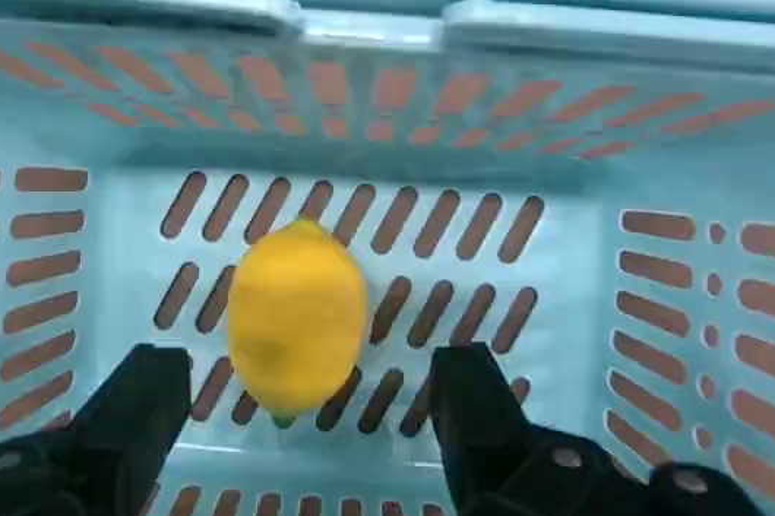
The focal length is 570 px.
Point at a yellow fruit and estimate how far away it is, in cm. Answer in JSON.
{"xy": [296, 315], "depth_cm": 23.4}
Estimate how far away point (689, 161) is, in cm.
21.3
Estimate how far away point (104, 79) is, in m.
0.183
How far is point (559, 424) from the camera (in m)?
0.291
